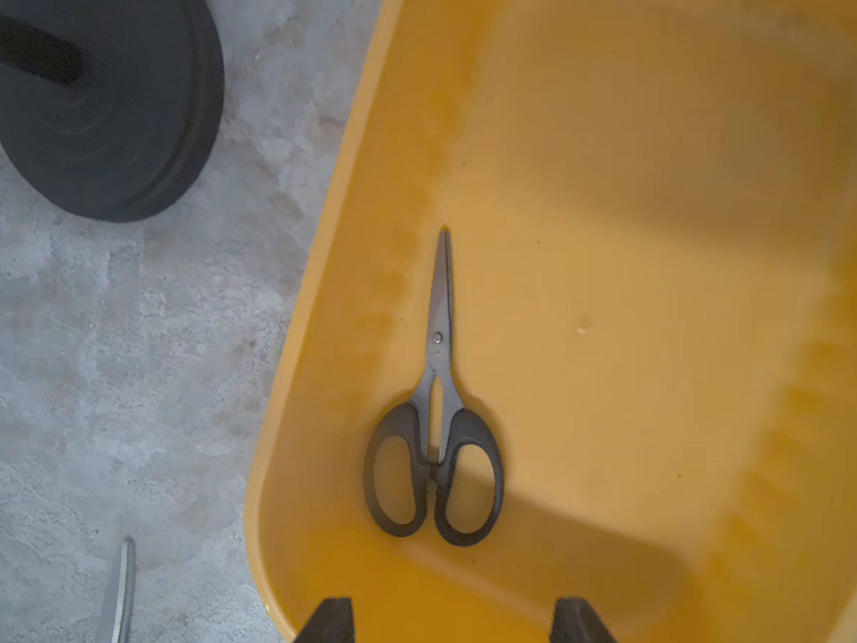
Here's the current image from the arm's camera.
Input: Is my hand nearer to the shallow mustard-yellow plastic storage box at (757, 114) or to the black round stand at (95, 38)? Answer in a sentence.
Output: The shallow mustard-yellow plastic storage box is nearer.
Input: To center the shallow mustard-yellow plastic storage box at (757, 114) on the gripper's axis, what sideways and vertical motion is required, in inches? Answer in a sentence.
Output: Shift 4.2 inches right and 3.0 inches up.
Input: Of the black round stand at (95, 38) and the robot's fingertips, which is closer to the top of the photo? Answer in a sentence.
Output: The black round stand at (95, 38) is closer to the top edge than the robot's fingertips.
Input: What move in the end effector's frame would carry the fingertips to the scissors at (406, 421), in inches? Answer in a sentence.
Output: Move 0.8 inches left, 1.3 inches down and 4.3 inches forward.
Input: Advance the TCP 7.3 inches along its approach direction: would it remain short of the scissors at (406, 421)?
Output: no
